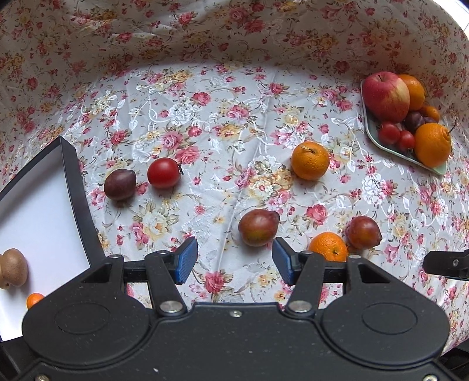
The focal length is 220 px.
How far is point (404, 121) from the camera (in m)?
0.270
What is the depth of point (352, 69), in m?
0.290
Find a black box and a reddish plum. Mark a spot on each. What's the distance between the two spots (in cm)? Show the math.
Black box: pixel (79, 188), depth ≈ 21.4 cm
Reddish plum: pixel (258, 227), depth ≈ 19.7 cm
Difference in the image plane ≈ 21.2 cm
Depth difference = 21.4 - 19.7 = 1.7 cm
Straight-line distance = √(difference in the image plane² + depth difference²) = √(21.2² + 1.7²) = 21.3 cm
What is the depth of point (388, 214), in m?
0.227
